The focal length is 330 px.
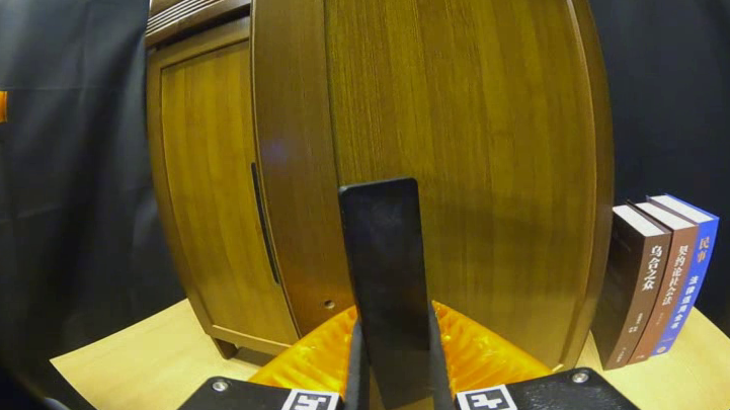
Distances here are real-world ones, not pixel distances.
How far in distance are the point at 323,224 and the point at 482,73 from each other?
0.453 ft

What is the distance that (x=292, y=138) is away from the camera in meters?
0.140

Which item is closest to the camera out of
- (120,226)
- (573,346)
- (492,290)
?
(492,290)

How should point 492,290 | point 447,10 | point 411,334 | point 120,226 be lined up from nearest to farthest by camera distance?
1. point 411,334
2. point 447,10
3. point 492,290
4. point 120,226

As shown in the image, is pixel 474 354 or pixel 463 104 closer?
pixel 474 354

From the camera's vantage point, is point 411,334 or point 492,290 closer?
point 411,334

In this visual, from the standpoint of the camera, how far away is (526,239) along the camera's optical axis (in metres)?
0.216

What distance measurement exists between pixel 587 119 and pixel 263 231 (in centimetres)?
35.1

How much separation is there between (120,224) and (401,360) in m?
1.149

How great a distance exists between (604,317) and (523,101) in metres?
0.456

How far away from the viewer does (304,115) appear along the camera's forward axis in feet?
0.458

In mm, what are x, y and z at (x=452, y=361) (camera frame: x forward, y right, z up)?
(103, 30, -67)

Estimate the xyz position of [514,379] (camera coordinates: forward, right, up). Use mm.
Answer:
(84, 46, -67)

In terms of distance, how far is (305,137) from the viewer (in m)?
0.142

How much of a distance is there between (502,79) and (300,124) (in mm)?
134

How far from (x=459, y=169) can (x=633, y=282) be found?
1.094ft

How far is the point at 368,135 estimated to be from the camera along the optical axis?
158mm

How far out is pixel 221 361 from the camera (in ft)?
1.693

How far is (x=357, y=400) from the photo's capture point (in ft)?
0.280

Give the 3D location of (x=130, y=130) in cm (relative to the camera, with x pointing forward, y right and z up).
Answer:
(88.0, -82.1, 24.8)

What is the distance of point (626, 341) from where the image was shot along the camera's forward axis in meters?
0.312

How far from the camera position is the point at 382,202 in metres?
0.123

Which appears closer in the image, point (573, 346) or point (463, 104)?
point (463, 104)
